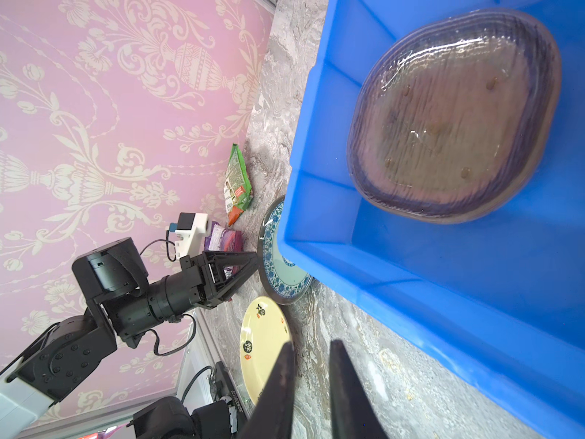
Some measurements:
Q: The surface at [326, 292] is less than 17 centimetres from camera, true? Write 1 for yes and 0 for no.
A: 0
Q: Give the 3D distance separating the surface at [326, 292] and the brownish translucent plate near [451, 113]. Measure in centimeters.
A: About 22.5 centimetres.
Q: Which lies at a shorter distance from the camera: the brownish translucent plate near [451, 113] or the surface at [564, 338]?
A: The surface at [564, 338].
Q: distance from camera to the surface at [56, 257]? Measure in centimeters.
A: About 52.3 centimetres.
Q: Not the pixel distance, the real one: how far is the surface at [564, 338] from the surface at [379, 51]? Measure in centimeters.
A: About 25.9 centimetres.
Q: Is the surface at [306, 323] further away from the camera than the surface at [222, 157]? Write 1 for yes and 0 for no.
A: 0
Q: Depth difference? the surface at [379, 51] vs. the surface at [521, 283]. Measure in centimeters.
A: About 7.8 centimetres.
